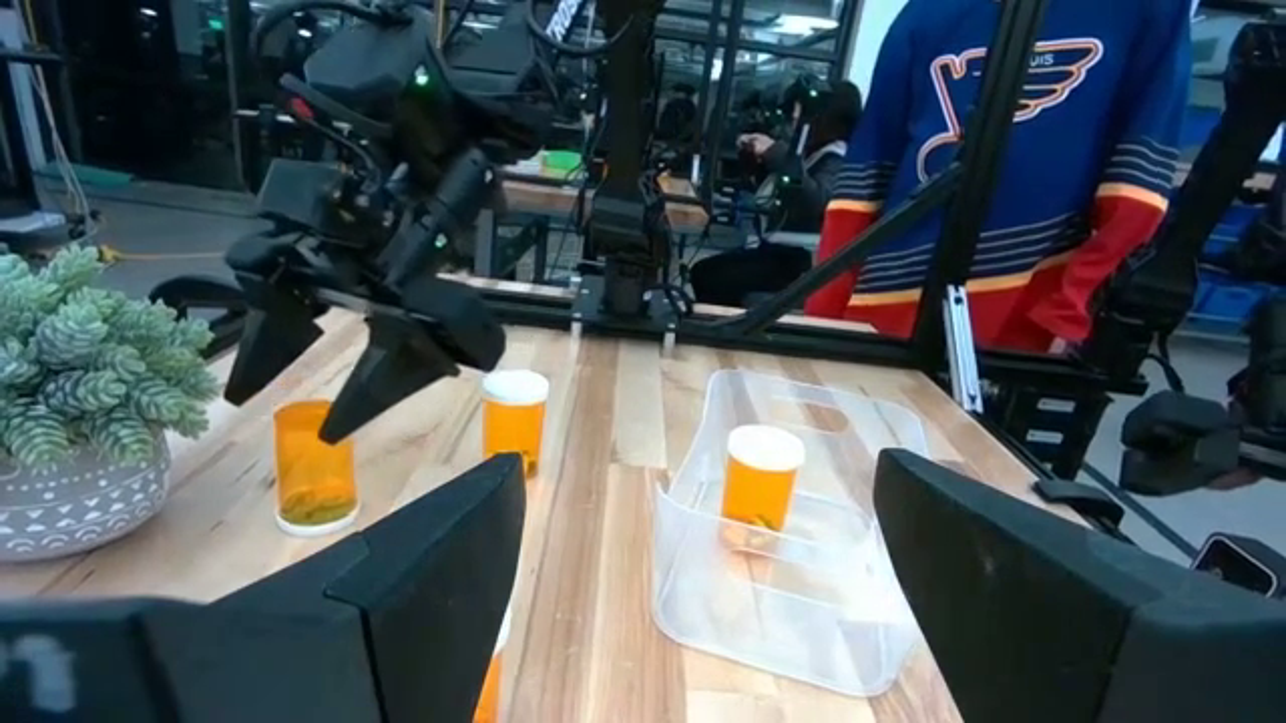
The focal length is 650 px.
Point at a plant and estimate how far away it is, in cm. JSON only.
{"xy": [109, 382], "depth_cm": 30.3}
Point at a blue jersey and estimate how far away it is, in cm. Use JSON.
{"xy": [1092, 149], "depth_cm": 80.2}
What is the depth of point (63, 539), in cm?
32.4
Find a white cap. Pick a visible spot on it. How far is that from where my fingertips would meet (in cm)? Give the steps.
Where the fingertips would meet: pixel (708, 482), depth ≈ 11.0 cm
White cap: pixel (766, 448), depth ≈ 38.7 cm
Ahead = object depth - fingertip depth = 38.7 - 11.0 = 27.7 cm
Right of the fingertips ≈ 6.0 cm
Down from the fingertips ≈ 2.9 cm
Total distance = √(ahead² + right² + down²) = √(27.7² + 6.0² + 2.9²) = 28.5 cm
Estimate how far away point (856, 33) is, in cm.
338.7
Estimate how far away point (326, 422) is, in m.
0.341
